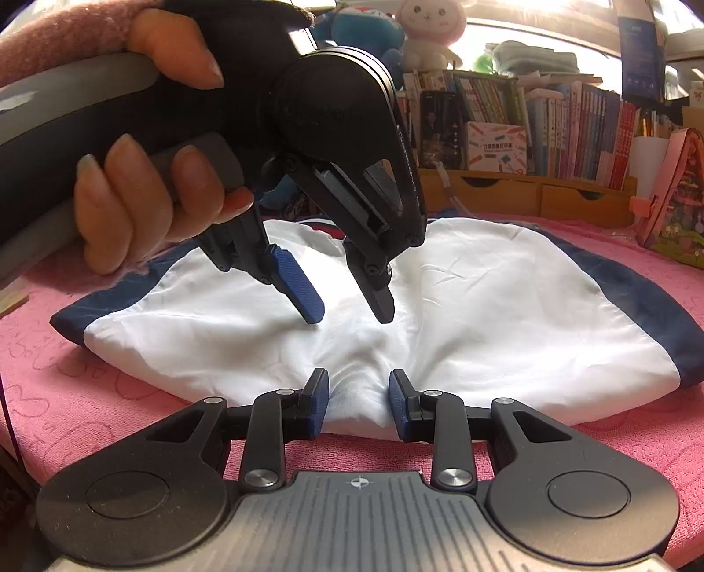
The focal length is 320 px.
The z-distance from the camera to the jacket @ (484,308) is 19.9 centimeters.
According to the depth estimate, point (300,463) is 13.2 centimeters from the camera.
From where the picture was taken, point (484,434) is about 8.7 centimeters away.
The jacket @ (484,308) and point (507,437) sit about 13.9 centimeters from each other.
